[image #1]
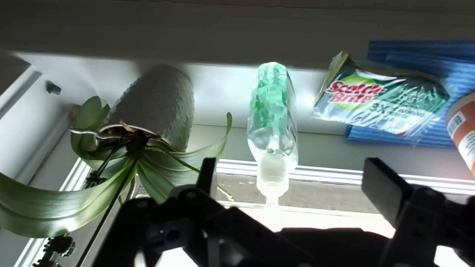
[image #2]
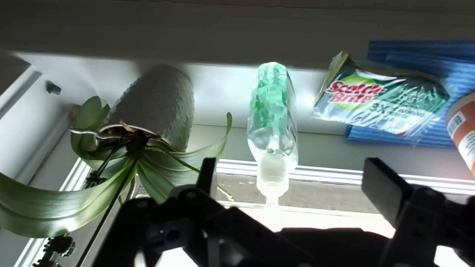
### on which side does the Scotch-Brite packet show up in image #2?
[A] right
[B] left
A

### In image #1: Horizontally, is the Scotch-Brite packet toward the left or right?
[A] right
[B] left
A

